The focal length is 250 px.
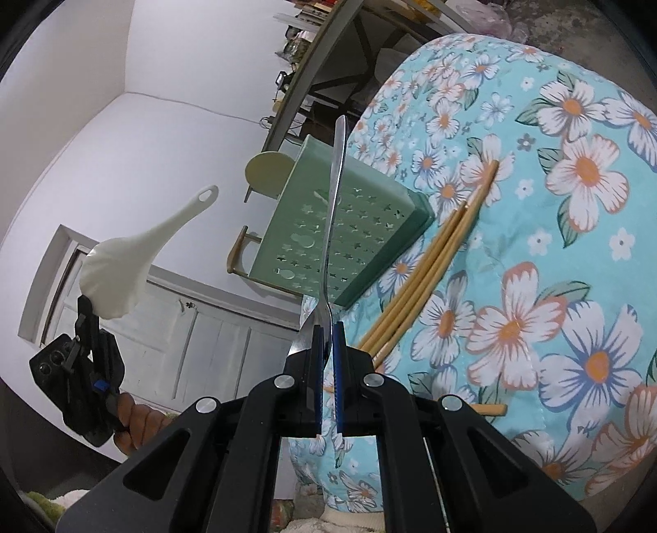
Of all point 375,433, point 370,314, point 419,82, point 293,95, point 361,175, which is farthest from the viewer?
point 293,95

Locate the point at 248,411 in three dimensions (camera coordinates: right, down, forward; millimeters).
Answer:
(-23, 41, 63)

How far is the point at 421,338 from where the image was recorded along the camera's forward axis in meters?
0.193

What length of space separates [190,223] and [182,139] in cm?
93.5

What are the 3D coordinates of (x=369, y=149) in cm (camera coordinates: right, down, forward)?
(8.4, -23.5, 44.5)

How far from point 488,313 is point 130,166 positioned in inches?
88.72

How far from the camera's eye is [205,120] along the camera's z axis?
6.281 ft

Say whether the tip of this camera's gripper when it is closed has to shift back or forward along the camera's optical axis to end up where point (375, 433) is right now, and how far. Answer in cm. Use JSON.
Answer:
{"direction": "back", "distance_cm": 6.2}

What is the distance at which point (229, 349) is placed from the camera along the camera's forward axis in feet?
5.178

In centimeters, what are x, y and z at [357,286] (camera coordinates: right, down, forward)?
(4.0, 1.9, 31.4)

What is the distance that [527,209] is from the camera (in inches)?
5.02

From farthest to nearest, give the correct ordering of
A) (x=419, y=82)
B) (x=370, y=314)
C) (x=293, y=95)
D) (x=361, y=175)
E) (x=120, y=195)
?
(x=120, y=195)
(x=293, y=95)
(x=419, y=82)
(x=370, y=314)
(x=361, y=175)

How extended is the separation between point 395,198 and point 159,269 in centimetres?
157.5

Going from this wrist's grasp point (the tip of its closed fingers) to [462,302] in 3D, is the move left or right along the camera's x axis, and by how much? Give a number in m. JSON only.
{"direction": "right", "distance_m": 0.099}

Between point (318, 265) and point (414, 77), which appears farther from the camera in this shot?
point (414, 77)

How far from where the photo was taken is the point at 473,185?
18.5cm

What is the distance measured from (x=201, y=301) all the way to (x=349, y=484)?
1.653 meters

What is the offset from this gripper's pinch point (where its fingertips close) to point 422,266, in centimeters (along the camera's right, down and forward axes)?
(8.6, -4.1, 8.7)

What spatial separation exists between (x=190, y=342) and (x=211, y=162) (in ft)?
4.546

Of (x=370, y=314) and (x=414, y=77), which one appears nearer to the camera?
(x=370, y=314)

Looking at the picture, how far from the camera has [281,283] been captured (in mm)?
316

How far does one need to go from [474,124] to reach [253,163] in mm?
231

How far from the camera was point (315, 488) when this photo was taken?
0.801 feet

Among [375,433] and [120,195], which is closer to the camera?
[375,433]

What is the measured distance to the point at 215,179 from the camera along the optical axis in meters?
1.722

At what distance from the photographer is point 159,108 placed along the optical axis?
1735 millimetres

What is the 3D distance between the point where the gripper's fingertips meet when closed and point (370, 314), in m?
0.157
